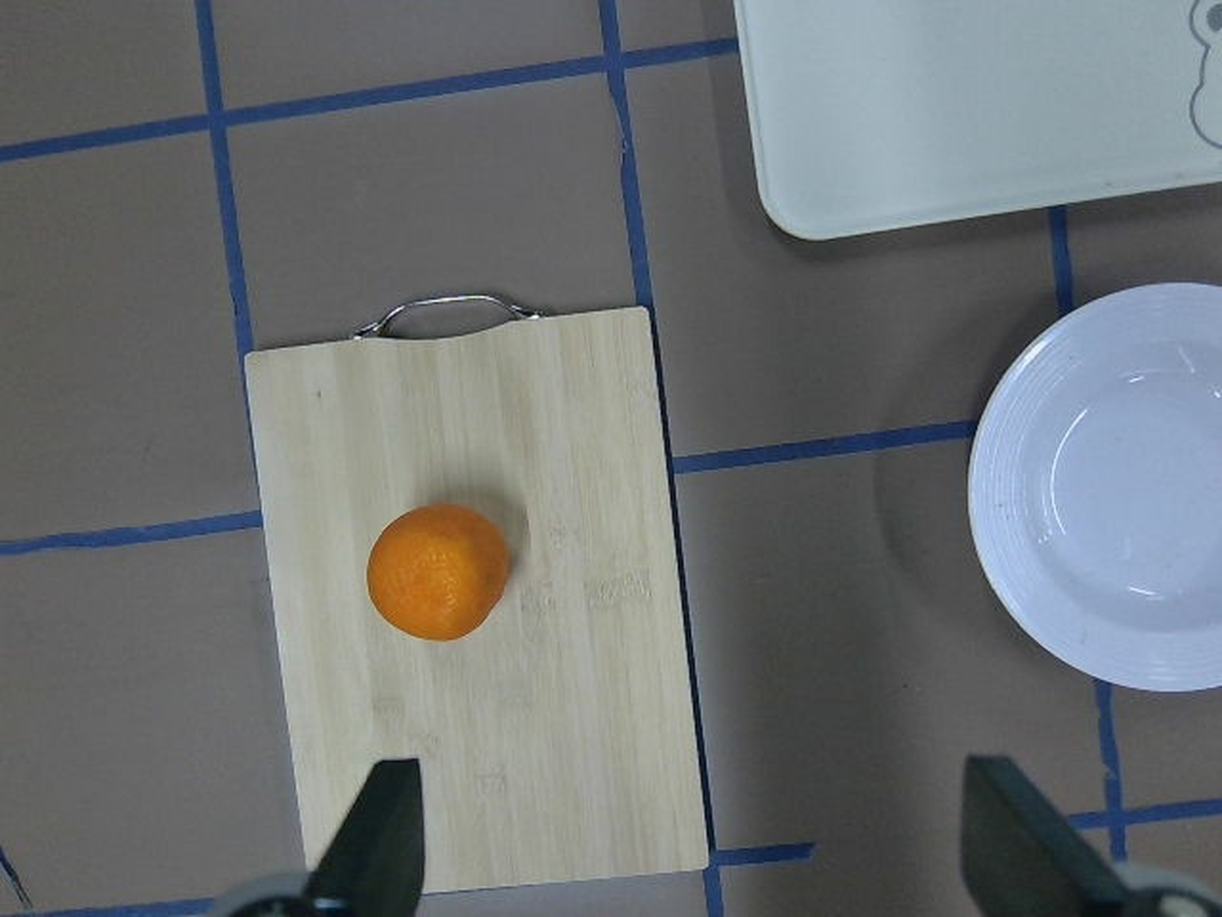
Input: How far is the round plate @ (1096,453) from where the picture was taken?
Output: 50.5 centimetres, roughly.
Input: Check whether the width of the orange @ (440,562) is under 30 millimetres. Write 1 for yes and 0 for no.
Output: 0
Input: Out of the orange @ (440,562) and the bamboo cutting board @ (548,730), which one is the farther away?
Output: The bamboo cutting board is farther.
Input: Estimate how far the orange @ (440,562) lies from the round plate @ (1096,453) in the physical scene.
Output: Around 37.3 centimetres.
